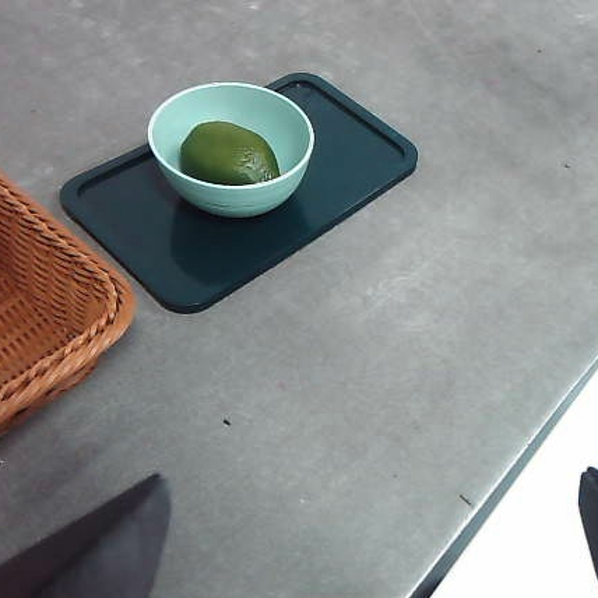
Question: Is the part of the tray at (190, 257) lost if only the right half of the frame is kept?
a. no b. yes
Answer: b

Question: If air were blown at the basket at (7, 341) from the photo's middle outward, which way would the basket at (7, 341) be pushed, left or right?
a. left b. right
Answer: a

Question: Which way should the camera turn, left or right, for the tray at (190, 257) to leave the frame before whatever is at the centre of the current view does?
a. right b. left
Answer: a

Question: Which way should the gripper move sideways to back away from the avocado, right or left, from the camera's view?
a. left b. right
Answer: b

